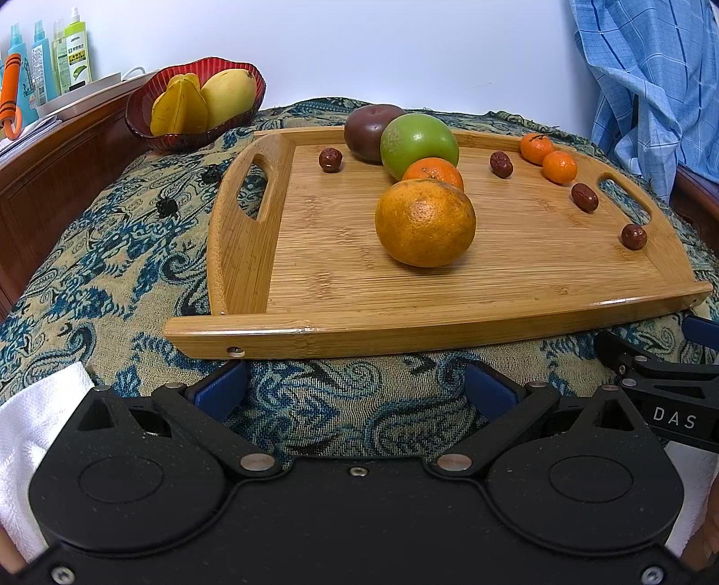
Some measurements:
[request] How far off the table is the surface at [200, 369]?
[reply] approximately 0.0in
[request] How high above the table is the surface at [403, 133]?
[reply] approximately 2.2in
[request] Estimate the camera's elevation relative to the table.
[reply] approximately 5.4in
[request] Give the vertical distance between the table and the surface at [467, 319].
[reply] approximately 1.1in
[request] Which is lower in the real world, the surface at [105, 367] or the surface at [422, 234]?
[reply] the surface at [105, 367]
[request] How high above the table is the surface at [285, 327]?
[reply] approximately 1.1in
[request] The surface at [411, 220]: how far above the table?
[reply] approximately 1.9in
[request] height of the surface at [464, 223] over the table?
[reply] approximately 1.8in
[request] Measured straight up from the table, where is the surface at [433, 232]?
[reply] approximately 1.8in
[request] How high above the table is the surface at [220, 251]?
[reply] approximately 1.4in
